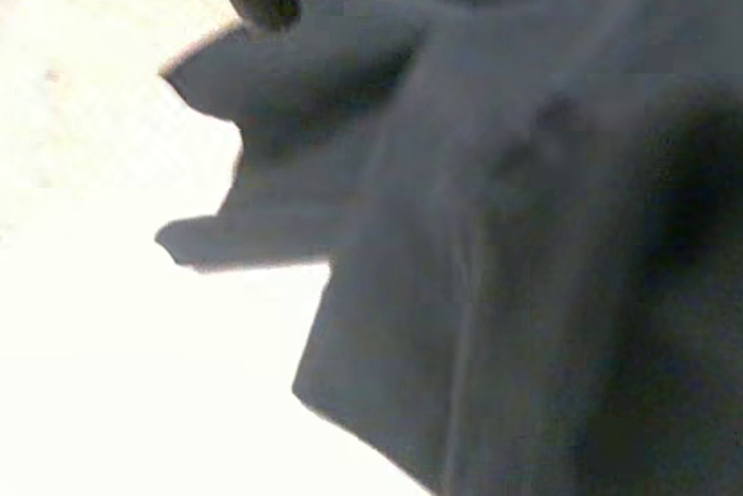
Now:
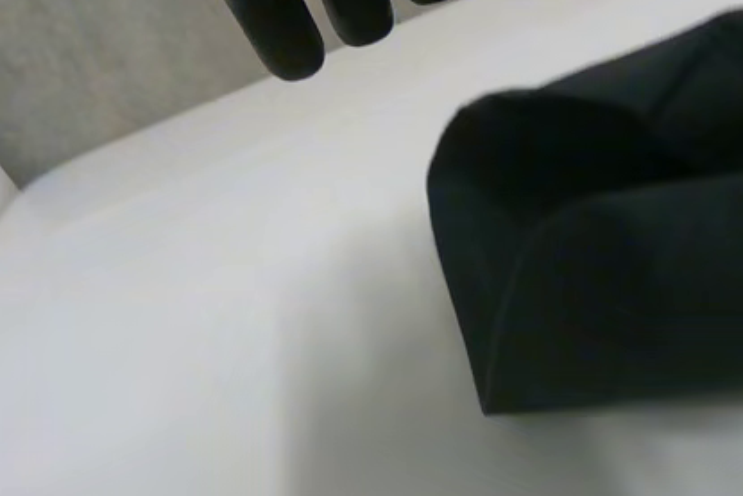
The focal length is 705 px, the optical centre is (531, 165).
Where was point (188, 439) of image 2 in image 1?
out of view
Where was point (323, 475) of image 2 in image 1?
out of view
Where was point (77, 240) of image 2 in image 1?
out of view
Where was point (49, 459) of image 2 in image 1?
out of view
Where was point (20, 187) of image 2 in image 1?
out of view
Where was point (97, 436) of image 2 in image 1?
out of view
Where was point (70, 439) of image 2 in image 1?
out of view
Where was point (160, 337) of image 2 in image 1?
out of view
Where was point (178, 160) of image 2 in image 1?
out of view
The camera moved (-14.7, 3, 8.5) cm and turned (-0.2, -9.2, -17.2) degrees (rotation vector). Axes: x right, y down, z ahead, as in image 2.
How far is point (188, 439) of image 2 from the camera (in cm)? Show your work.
Same point in image 1: out of view, so can't triangulate
Estimated depth ≈ 23.0 cm
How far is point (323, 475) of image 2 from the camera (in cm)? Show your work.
Same point in image 1: out of view, so can't triangulate
Estimated depth ≈ 19.9 cm
